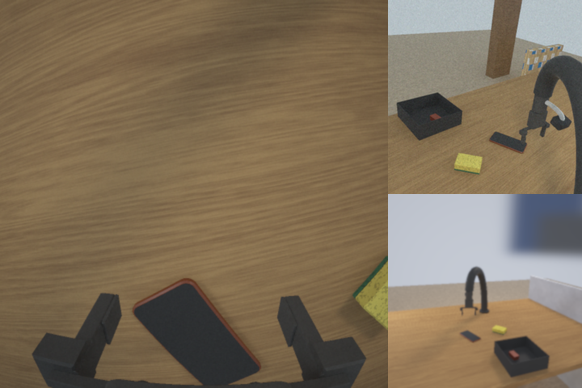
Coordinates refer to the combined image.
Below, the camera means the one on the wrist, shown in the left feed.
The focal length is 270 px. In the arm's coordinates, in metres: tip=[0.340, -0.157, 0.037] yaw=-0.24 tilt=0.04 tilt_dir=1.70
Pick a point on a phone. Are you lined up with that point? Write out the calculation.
Phone: pixel (196, 334)
Where the gripper would land: (202, 238)
Error right in the picture ≈ -0.004 m
Error up in the picture ≈ -0.099 m
Picture right, in the arm's axes = (cos(yaw), sin(yaw)) = (cos(-0.24), sin(-0.24)) = (0.971, -0.238)
Picture up, in the arm's axes = (-sin(yaw), cos(yaw)) = (0.238, 0.971)
Move = error right × picture right + error up × picture up = -0.004 × (0.971, -0.238) + (-0.099) × (0.238, 0.971) = (-0.027, -0.095) m
Target = tip + move = (0.340, -0.157) + (-0.027, -0.095) = (0.313, -0.252) m
Length of the move = √((-0.027)² + (-0.095)²) = 0.099 m
Lined up (within 0.02 m)? 0.099 ≥ 0.02, so no
